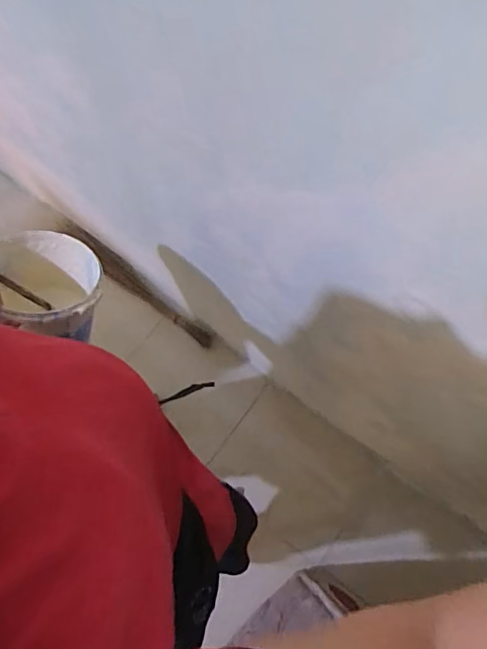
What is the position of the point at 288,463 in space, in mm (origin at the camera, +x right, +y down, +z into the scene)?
(187, 584, 2082)

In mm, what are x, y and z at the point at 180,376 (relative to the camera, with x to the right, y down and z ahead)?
(-195, 163, 1545)

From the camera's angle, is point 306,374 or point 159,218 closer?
point 159,218

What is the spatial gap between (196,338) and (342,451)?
34.01 inches

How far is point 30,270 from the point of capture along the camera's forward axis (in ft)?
3.109

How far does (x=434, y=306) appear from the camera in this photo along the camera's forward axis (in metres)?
0.621

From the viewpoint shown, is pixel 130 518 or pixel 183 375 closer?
pixel 130 518

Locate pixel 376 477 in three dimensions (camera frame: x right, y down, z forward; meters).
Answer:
(0.518, 0.598, 1.947)

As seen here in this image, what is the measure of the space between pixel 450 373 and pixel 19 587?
2.142 ft

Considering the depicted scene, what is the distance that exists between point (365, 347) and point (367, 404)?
0.797 feet

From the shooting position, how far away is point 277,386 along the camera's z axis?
148.5 centimetres

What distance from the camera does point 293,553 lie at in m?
1.242

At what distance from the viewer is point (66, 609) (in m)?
0.231

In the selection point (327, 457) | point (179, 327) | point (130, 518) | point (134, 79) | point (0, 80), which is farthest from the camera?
point (327, 457)

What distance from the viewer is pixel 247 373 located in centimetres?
146.5

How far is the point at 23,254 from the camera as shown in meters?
0.929

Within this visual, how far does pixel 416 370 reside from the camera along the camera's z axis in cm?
79.6

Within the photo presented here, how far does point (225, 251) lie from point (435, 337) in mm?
410

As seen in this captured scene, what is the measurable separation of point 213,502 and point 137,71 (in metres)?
0.612

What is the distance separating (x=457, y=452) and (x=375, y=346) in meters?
0.267

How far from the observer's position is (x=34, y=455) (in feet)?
0.950

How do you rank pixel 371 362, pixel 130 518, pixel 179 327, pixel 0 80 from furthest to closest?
1. pixel 179 327
2. pixel 0 80
3. pixel 371 362
4. pixel 130 518

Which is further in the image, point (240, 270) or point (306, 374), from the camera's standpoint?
point (306, 374)
